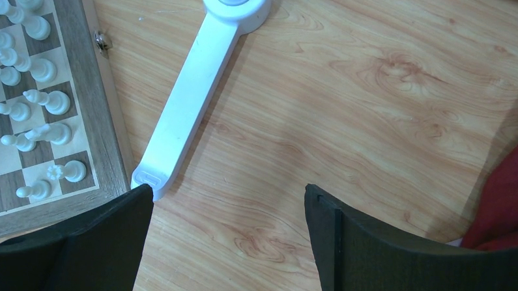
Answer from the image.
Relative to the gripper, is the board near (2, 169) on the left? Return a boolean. true
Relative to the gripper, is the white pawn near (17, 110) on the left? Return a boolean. true
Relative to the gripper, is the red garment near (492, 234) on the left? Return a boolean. false
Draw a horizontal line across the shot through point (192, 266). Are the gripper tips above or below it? In the shot, the gripper tips are above point (192, 266).
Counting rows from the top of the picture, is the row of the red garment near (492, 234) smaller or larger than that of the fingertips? The row number is larger for the red garment near (492, 234).
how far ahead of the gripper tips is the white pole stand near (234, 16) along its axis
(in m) Depth-wise, along the approach, the white pole stand near (234, 16) lies in front of the fingers by 0.145 m.
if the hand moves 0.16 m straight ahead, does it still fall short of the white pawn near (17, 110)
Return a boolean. false
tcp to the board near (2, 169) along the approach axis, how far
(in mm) Looking down the gripper's axis, the fingertips are behind the board near (2, 169) by 62 mm.
